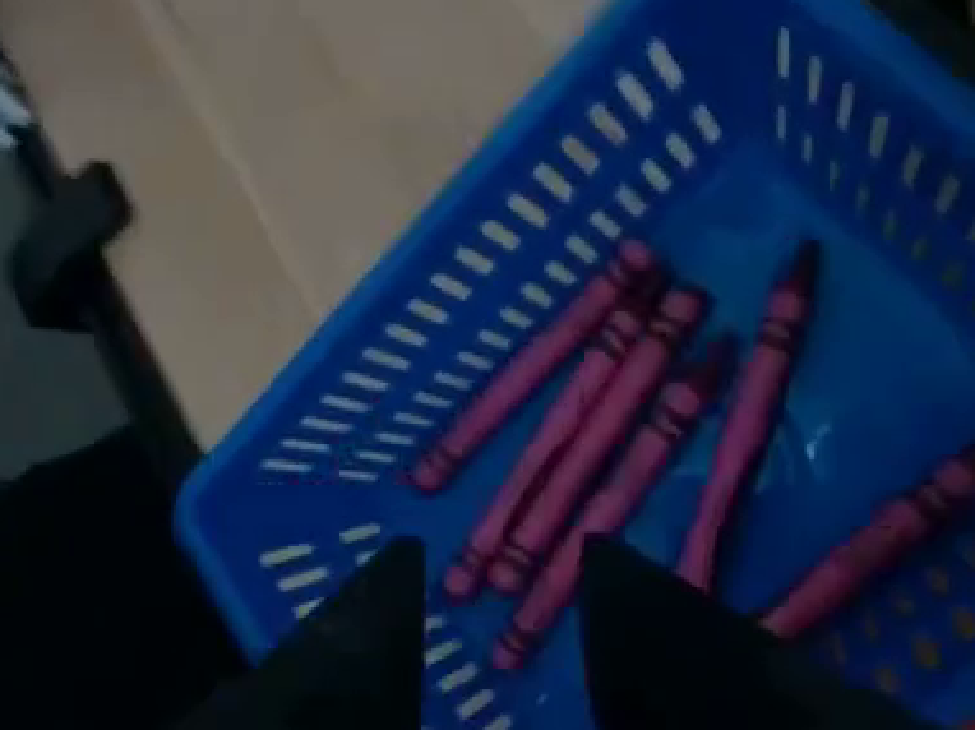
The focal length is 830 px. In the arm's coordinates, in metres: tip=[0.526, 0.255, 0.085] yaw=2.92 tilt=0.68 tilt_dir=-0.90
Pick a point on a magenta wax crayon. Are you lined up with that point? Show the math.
Magenta wax crayon: pixel (685, 302)
Where the gripper would land if lowered vertically: (682, 519)
Error right in the image ≈ 0.002 m
Error up in the image ≈ 0.046 m
Image right, in the arm's axes = (cos(yaw), sin(yaw)) = (cos(2.92), sin(2.92)) = (-0.976, 0.220)
Image up, in the arm's axes = (-sin(yaw), cos(yaw)) = (-0.220, -0.976)
Move = error right × image right + error up × image up = 0.002 × (-0.976, 0.220) + 0.046 × (-0.220, -0.976) = (-0.012, -0.044) m
Target = tip + move = (0.526, 0.255) + (-0.012, -0.044) = (0.514, 0.211) m
Distance to move = √((-0.012)² + (-0.044)²) = 0.046 m
Lined up (within 0.02 m)? 0.046 ≥ 0.02, so no
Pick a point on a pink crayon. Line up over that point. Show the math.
Pink crayon: pixel (690, 389)
Where the gripper would land if lowered vertically: (682, 519)
Error right in the image ≈ 0.002 m
Error up in the image ≈ 0.027 m
Image right, in the arm's axes = (cos(yaw), sin(yaw)) = (cos(2.92), sin(2.92)) = (-0.976, 0.220)
Image up, in the arm's axes = (-sin(yaw), cos(yaw)) = (-0.220, -0.976)
Move = error right × image right + error up × image up = 0.002 × (-0.976, 0.220) + 0.027 × (-0.220, -0.976) = (-0.008, -0.026) m
Target = tip + move = (0.526, 0.255) + (-0.008, -0.026) = (0.518, 0.229) m
Distance to move = √((-0.008)² + (-0.026)²) = 0.027 m
Lined up before moving (within 0.02 m)? 0.027 ≥ 0.02, so no
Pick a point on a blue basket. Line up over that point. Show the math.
Blue basket: pixel (741, 128)
Where the gripper would land if lowered vertically: (682, 519)
Error right in the image ≈ 0.015 m
Error up in the image ≈ 0.080 m
Image right, in the arm's axes = (cos(yaw), sin(yaw)) = (cos(2.92), sin(2.92)) = (-0.976, 0.220)
Image up, in the arm's axes = (-sin(yaw), cos(yaw)) = (-0.220, -0.976)
Move = error right × image right + error up × image up = 0.015 × (-0.976, 0.220) + 0.080 × (-0.220, -0.976) = (-0.032, -0.075) m
Target = tip + move = (0.526, 0.255) + (-0.032, -0.075) = (0.494, 0.180) m
Distance to move = √((-0.032)² + (-0.075)²) = 0.082 m
Lined up before moving (within 0.02 m)? 0.082 ≥ 0.02, so no
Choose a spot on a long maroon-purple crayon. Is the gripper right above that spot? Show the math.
Long maroon-purple crayon: pixel (629, 276)
Where the gripper would land if lowered vertically: (682, 519)
Error right in the image ≈ -0.010 m
Error up in the image ≈ 0.052 m
Image right, in the arm's axes = (cos(yaw), sin(yaw)) = (cos(2.92), sin(2.92)) = (-0.976, 0.220)
Image up, in the arm's axes = (-sin(yaw), cos(yaw)) = (-0.220, -0.976)
Move = error right × image right + error up × image up = -0.010 × (-0.976, 0.220) + 0.052 × (-0.220, -0.976) = (-0.002, -0.053) m
Target = tip + move = (0.526, 0.255) + (-0.002, -0.053) = (0.524, 0.202) m
Distance to move = √((-0.002)² + (-0.053)²) = 0.053 m
Lined up (within 0.02 m)? 0.053 ≥ 0.02, so no
